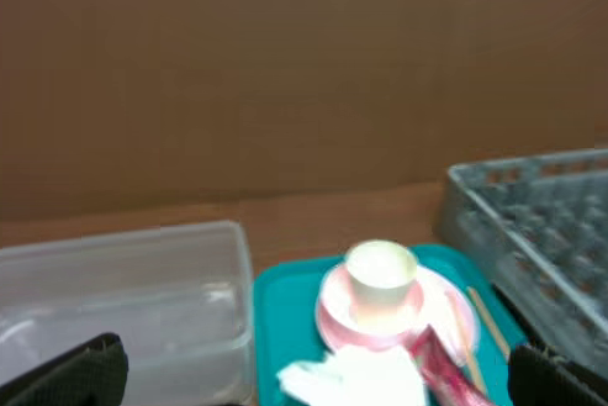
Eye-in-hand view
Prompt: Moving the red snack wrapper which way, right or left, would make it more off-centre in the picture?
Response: right

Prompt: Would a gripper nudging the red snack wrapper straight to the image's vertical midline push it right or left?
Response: left

